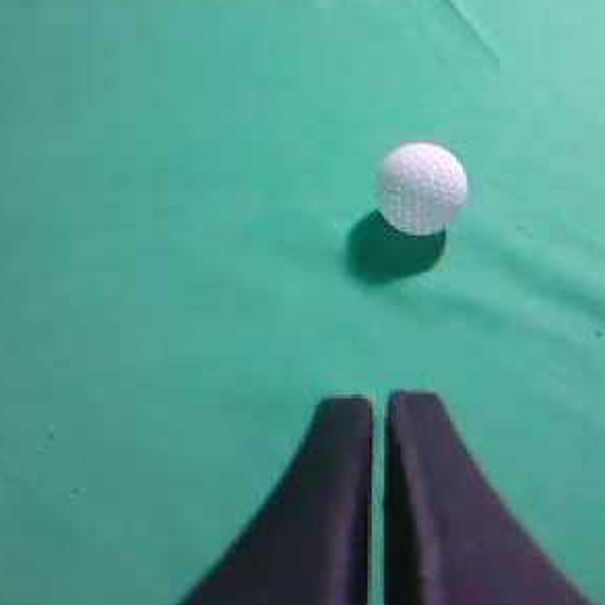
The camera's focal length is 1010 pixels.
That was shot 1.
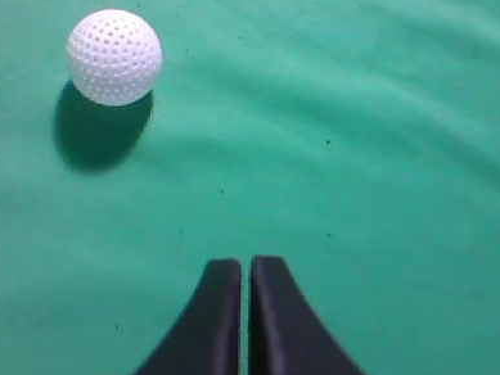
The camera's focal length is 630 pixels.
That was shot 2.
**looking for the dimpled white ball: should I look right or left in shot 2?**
left

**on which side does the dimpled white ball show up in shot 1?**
right

